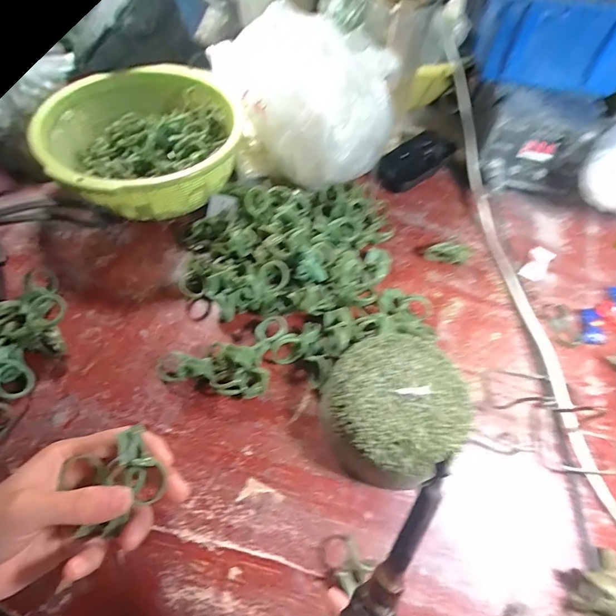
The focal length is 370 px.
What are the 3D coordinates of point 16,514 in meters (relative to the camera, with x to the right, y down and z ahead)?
(-0.147, 0.105, 0.188)

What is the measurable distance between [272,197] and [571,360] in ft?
1.059

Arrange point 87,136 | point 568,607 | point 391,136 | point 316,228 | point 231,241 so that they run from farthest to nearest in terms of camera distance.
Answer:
1. point 391,136
2. point 87,136
3. point 316,228
4. point 231,241
5. point 568,607

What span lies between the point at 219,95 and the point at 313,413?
33.9 centimetres

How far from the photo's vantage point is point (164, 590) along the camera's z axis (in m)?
0.233

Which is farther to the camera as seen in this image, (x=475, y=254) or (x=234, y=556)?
(x=475, y=254)

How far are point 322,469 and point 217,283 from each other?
0.185 meters

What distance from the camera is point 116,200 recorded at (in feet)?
1.096

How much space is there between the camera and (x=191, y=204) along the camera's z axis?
378 mm

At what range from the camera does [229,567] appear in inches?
9.51

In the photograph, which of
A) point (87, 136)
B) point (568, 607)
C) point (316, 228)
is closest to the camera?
point (568, 607)

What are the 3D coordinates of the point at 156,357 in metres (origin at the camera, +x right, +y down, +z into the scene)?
(-0.130, 0.043, 0.316)

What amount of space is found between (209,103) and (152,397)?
0.321 meters

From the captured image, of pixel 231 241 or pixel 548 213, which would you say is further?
pixel 548 213

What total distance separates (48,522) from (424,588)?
22.7 centimetres

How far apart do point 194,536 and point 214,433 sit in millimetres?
68

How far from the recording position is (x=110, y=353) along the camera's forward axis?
12.46 inches

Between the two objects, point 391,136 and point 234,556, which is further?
point 391,136

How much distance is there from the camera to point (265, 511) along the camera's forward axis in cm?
26.1

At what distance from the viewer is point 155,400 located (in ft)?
0.977

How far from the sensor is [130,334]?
12.96 inches

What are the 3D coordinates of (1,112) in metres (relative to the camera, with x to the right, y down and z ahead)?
(-0.315, -0.201, 0.381)

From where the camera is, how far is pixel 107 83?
41.2 cm
